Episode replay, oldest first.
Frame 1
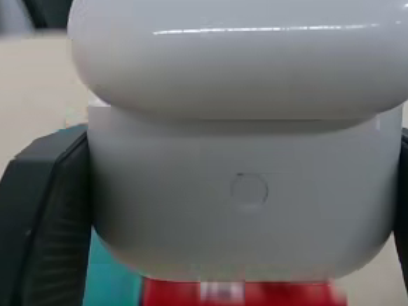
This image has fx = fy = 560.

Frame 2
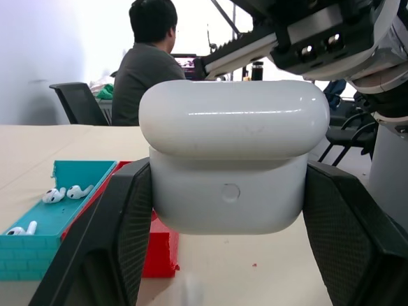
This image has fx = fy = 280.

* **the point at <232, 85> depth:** 80 mm
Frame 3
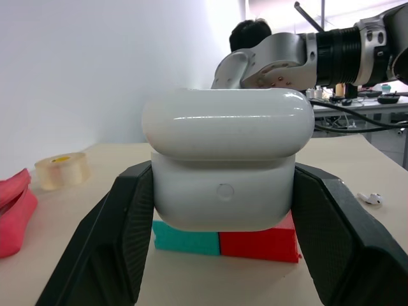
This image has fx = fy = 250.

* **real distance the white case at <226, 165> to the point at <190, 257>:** 208 mm
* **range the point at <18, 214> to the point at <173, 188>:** 330 mm
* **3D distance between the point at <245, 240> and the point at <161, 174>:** 179 mm
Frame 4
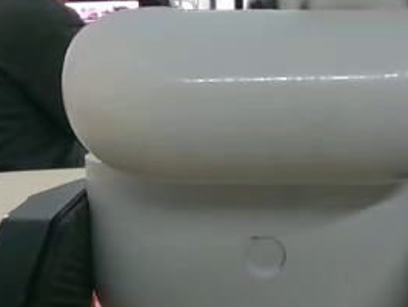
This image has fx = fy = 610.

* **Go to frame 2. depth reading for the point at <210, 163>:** 83 mm
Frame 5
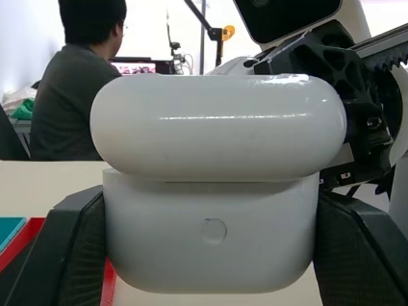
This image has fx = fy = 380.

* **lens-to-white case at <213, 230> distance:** 84 mm
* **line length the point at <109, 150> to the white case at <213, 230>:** 29 mm
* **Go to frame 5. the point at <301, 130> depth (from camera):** 76 mm
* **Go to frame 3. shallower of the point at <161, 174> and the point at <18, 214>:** the point at <161, 174>
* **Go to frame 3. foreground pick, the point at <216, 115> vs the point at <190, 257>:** the point at <216, 115>
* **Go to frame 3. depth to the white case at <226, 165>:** 83 mm
